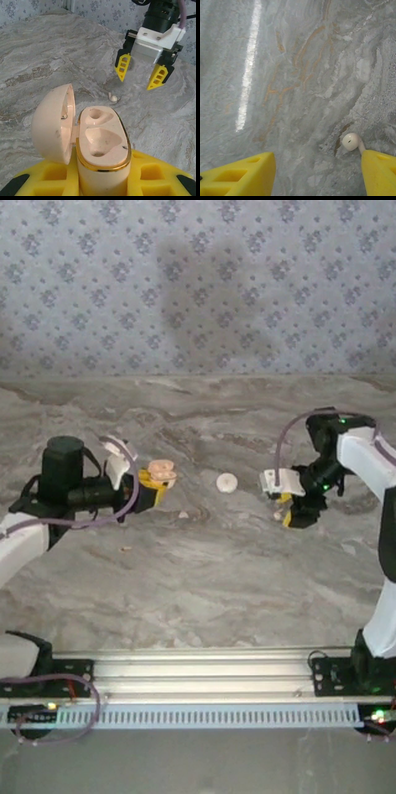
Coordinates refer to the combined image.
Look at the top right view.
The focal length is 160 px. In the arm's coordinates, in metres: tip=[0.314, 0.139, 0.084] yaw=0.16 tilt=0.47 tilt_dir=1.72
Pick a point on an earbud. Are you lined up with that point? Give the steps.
Earbud: pixel (350, 140)
Spot straight below the gripper: (317, 133)
Offset right in the image: about 0.031 m
Offset up in the image: about -0.005 m
Image right, in the arm's axes = (cos(yaw), sin(yaw)) = (cos(0.16), sin(0.16)) = (0.987, 0.159)
Image up, in the arm's axes = (-sin(yaw), cos(yaw)) = (-0.159, 0.987)
Move = offset right * image right + offset up * image up = 0.031 * (0.987, 0.159) + (-0.005) * (-0.159, 0.987) = (0.031, 0.000) m
Goal = tip + move = (0.314, 0.139) + (0.031, 0.000) = (0.345, 0.139) m
Length of the move = sqrt(0.031^2 + 0.000^2) = 0.031 m
Lined up (within 0.02 m)? 0.031 >= 0.02, so no
